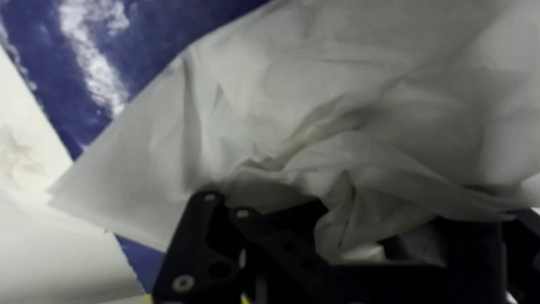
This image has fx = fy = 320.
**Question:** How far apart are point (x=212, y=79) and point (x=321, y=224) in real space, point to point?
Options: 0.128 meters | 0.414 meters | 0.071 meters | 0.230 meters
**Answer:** 0.071 meters

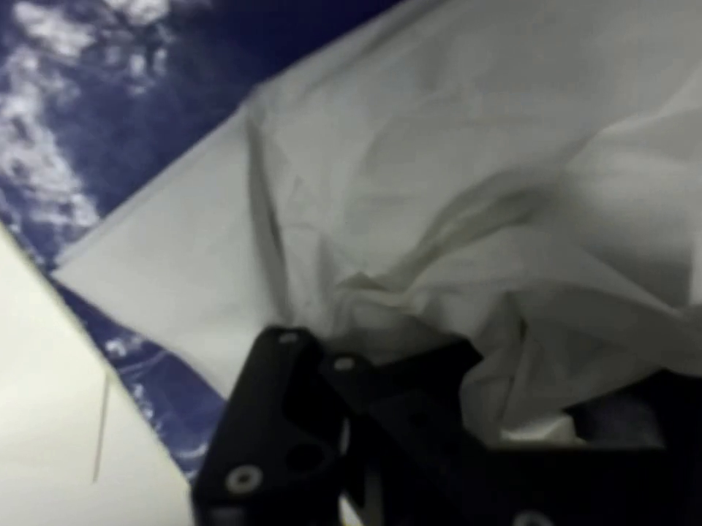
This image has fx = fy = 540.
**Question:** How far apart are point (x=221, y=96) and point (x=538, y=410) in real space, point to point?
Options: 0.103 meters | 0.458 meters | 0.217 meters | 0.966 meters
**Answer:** 0.103 meters

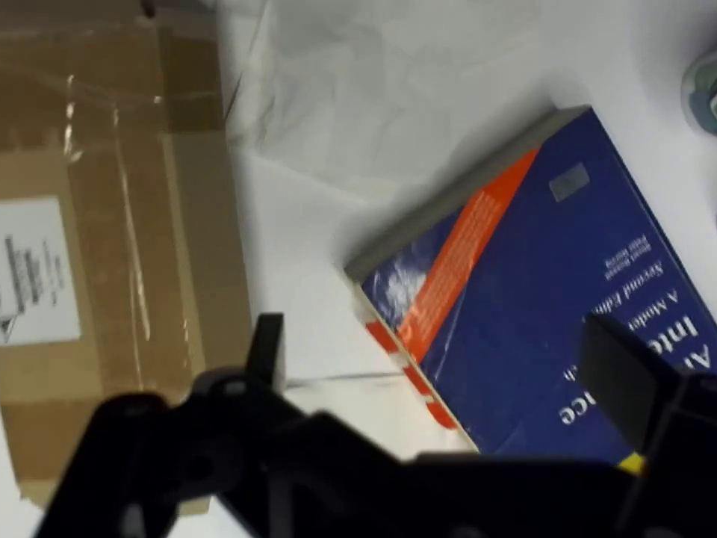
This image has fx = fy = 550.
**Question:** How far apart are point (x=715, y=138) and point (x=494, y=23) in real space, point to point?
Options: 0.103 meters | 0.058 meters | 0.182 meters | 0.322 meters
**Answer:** 0.182 meters

